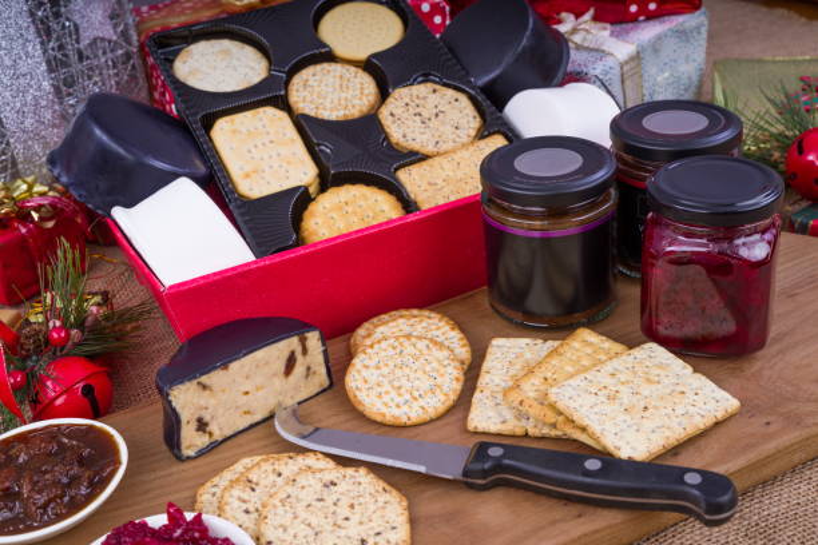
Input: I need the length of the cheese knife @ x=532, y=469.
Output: Roughly 20.7 cm.
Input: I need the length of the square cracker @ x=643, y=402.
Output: Roughly 8.8 cm.
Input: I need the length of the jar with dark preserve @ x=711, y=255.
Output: Roughly 9.4 cm.
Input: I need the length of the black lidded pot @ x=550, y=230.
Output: Roughly 9.6 cm.
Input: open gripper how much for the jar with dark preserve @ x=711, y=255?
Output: I'd estimate 6.1 cm.
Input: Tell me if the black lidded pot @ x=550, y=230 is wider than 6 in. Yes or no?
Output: no
